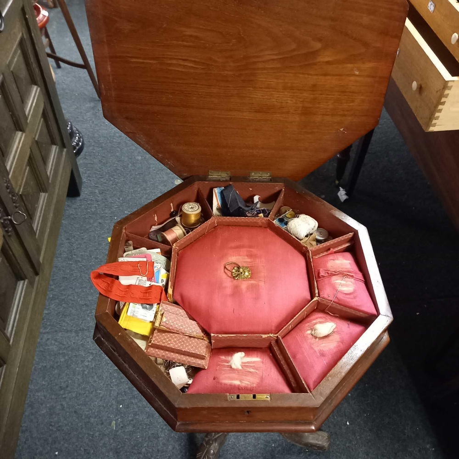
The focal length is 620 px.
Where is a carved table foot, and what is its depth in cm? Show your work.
Pixel: (310, 439)
Endpoints: (280, 434), (329, 442)
Size in the image = √((329 - 280)² + (442 - 434)²) = 50 px
Physical size ≈ 8.9 cm
Distance = focal length × physical size / size in the image = 620 × 8.9 / 50 = 110.4 cm
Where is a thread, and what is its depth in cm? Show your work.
Pixel: (302, 226)
Endpoints: (287, 229), (317, 223)
Size in the image = √((317 - 287)² + (229 - 223)²) = 31 px
Physical size ≈ 5.1 cm
Distance = focal length × physical size / size in the image = 620 × 5.1 / 31 = 102.0 cm
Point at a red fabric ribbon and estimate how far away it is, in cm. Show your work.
Pixel: (127, 290)
Endpoints: (91, 274), (164, 291)
Size in the image = √((164 - 91)² + (291 - 274)²) = 75 px
Physical size ≈ 11.1 cm
Distance = focal length × physical size / size in the image = 620 × 11.1 / 75 = 91.8 cm
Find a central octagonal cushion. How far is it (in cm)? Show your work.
Pixel: (241, 295)
Endpoints: (175, 276), (309, 286)
Size in the image = √((309 - 175)² + (286 - 276)²) = 134 px
Physical size ≈ 20.4 cm
Distance = focal length × physical size / size in the image = 620 × 20.4 / 134 = 94.4 cm
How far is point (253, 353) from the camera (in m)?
0.90
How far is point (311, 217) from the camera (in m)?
1.05
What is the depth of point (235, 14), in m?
0.88
